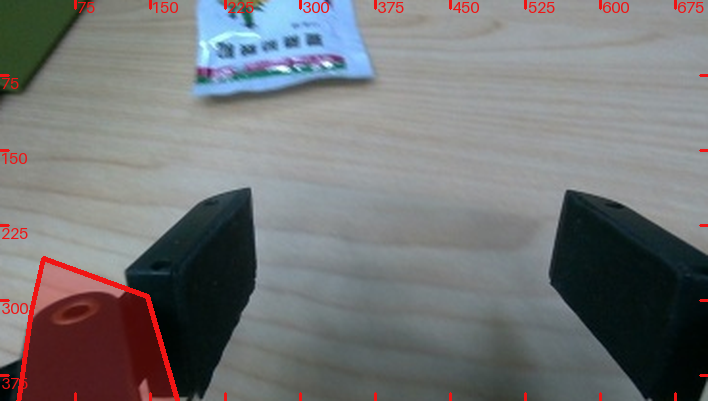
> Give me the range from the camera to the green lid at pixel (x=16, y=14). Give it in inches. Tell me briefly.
Somewhere near 6.7 inches.
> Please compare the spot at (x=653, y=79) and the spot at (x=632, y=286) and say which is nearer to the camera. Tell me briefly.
It's the spot at (x=632, y=286).
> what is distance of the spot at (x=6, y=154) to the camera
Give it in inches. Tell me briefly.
Around 6.3 inches.
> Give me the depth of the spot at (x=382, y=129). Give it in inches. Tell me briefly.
About 6.1 inches.
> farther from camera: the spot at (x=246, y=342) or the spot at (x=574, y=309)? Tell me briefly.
The spot at (x=246, y=342) is farther.
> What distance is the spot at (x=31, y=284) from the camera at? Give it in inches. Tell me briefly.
Depth: 5.2 inches.
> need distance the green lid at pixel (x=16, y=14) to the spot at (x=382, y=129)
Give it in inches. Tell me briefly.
That's roughly 6.2 inches.
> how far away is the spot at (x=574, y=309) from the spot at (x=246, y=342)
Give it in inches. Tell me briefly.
approx 3.4 inches
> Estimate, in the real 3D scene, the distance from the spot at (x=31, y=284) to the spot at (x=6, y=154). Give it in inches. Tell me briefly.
Just about 2.4 inches.
